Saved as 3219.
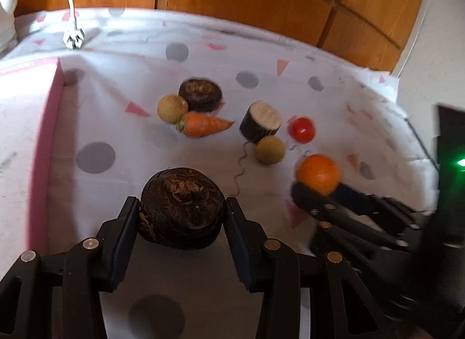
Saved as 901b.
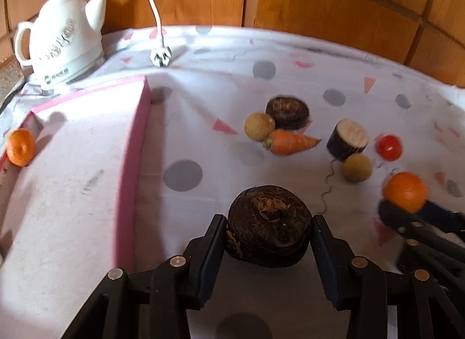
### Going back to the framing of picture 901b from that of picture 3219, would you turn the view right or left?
Left.

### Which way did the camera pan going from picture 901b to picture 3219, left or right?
Right.

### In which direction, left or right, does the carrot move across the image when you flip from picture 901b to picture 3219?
Left.

